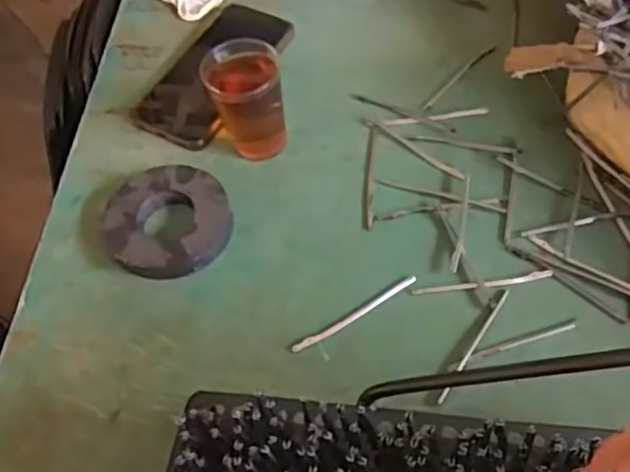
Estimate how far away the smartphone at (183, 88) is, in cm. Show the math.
Edges: (264, 12), (164, 138)
True size parallel to the image plane ~ 14.5 cm
Size in the image = sqrt((264 - 164)**2 + (138 - 12)**2) = 161 px
Focal length ~ 680 px
Distance from the camera = focal length * true size / size in the image = 680 * 14.5 / 161 = 61.2 cm
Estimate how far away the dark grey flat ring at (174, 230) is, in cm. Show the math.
Edges: (99, 222), (233, 222)
True size parallel to the image plane ~ 10.5 cm
Size in the image = 233 - 99 = 134 px
Distance from the camera = focal length * true size / size in the image = 680 * 10.5 / 134 = 53.3 cm
